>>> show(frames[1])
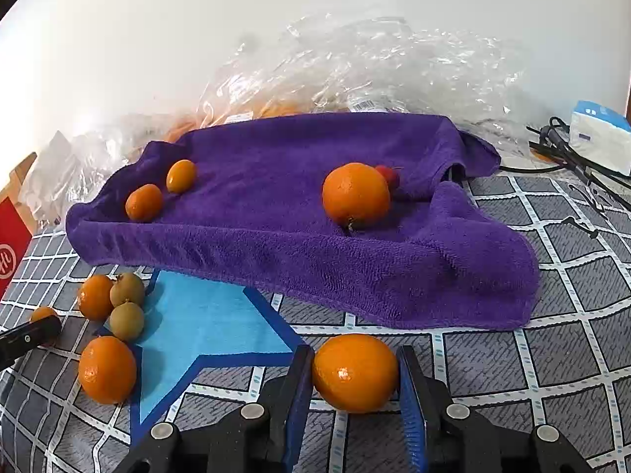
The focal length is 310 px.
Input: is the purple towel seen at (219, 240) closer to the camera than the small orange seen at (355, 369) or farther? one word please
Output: farther
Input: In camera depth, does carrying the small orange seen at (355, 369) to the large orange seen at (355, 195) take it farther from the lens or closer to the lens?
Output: farther
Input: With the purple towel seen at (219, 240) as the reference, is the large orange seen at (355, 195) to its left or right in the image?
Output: right
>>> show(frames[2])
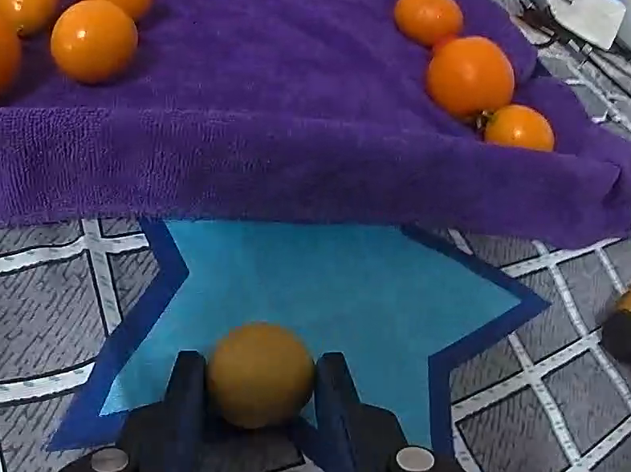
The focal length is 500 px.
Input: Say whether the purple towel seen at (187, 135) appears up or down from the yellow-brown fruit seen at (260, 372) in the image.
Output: up
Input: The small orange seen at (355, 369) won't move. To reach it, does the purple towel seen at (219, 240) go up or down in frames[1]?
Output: down
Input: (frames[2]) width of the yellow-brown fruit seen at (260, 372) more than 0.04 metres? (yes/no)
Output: No.
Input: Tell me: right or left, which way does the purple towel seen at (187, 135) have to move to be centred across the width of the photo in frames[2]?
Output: right
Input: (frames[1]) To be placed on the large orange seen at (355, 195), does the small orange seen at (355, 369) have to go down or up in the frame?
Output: up
